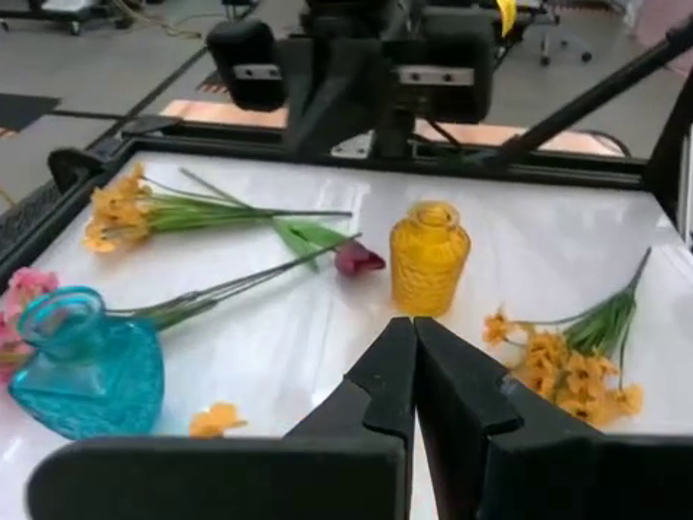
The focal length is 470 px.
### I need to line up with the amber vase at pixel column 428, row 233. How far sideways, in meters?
0.042 m to the right

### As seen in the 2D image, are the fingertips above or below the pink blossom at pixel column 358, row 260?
below

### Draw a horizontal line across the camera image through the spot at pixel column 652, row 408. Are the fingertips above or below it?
above

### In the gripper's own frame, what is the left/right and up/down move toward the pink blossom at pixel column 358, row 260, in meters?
0.020 m to the left; 0.100 m down

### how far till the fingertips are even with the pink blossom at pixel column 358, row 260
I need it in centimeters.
34.7 cm

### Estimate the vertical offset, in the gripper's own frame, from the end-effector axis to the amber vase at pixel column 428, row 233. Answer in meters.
0.058 m down

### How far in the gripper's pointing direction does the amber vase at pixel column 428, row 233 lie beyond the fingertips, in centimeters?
29.6 cm

